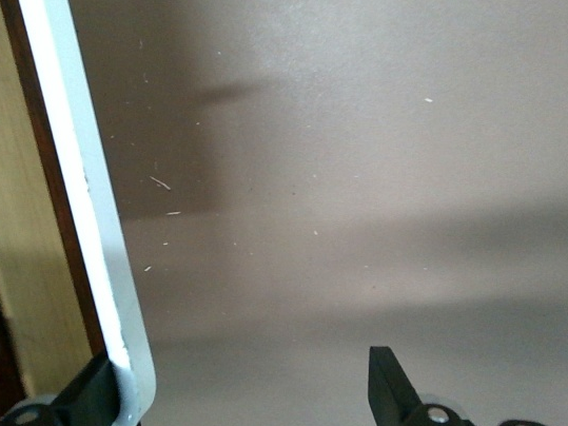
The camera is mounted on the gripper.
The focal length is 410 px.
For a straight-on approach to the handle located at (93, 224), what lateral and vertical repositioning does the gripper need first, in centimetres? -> 4.6 cm left, 6.0 cm up
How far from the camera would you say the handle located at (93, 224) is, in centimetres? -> 12.6 cm
